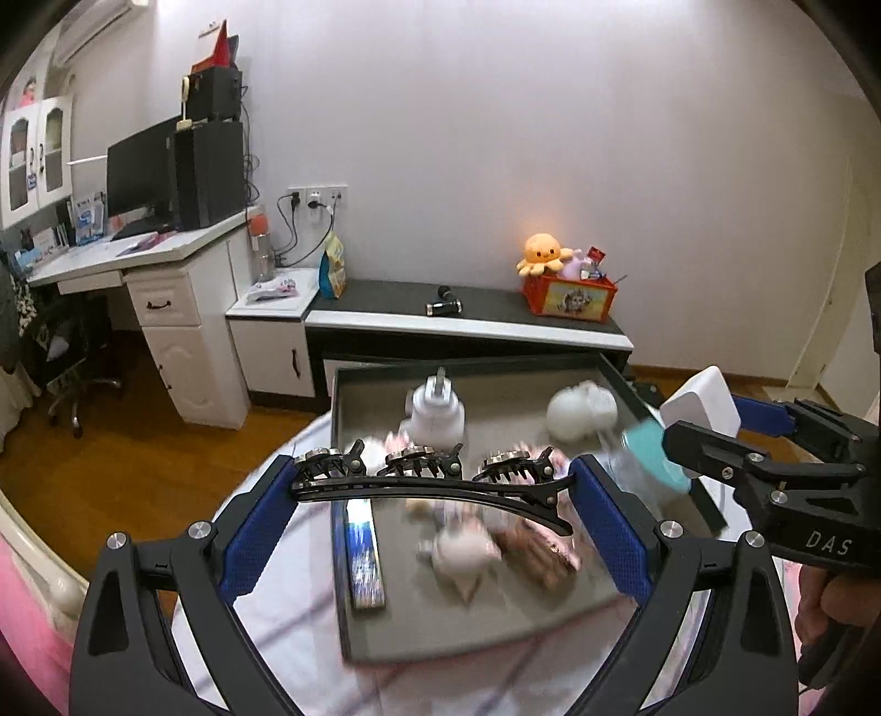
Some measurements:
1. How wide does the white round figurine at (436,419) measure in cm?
5.1cm
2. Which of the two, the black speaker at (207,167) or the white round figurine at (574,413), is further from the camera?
The black speaker
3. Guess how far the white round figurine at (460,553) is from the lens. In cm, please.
18.1cm
